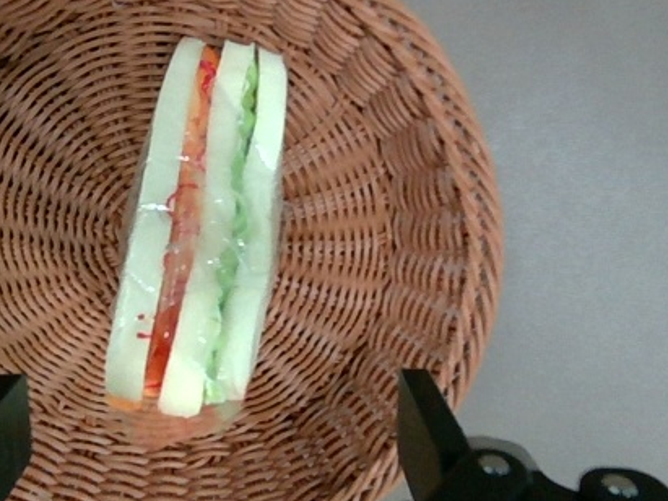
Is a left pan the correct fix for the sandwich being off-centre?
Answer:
Yes.
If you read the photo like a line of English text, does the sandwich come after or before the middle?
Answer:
Before.
